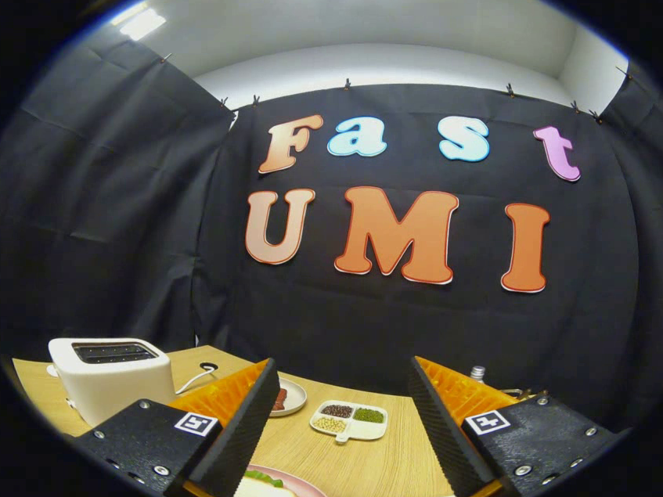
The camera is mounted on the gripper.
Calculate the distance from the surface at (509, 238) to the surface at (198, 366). Approx. 999 mm.
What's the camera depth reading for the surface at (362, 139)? Approx. 923 mm.
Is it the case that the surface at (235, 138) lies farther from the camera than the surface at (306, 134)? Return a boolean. True
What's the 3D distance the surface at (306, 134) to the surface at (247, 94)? Approx. 970 mm.
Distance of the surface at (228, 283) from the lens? Approx. 1031 mm.
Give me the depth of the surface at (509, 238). Approx. 636 mm.
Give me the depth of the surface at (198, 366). Approx. 578 mm.
